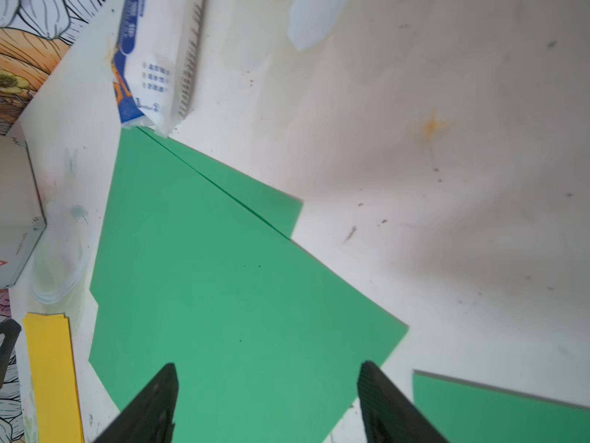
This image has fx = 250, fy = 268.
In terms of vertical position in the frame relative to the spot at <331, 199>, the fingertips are further down.
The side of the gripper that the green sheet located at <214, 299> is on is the left.
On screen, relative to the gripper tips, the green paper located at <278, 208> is higher.
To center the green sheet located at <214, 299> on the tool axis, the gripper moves 5 centimeters left and 5 centimeters down.
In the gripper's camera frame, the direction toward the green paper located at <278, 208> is up.
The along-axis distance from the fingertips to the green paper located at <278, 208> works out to 10 centimeters.
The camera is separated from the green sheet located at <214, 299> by 21 centimeters.
